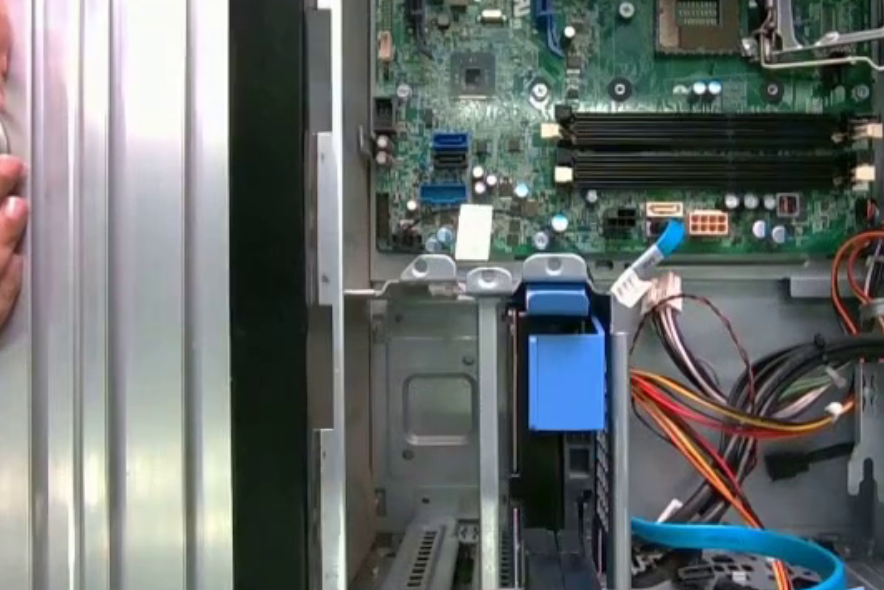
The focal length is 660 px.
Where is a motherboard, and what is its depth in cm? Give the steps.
Location: (575, 83)
Edge pixels: (374, 78), (873, 78)
Span in the image = 873 - 374 = 499 px
True span ≈ 24.8 cm
Distance = focal length · true span / span in the image = 660 · 24.8 / 499 = 32.8 cm
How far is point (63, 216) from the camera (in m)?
0.34
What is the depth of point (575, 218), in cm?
32.4
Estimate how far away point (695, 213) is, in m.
0.31
